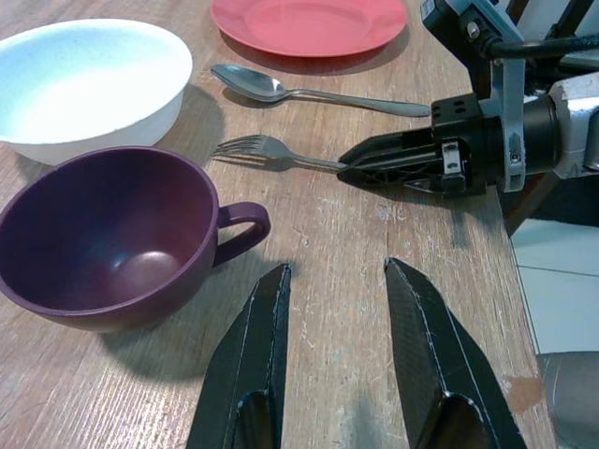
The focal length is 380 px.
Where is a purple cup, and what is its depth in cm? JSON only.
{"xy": [102, 234], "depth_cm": 21.3}
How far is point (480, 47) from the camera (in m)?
0.191
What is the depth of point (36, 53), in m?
0.303
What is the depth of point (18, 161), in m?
0.273
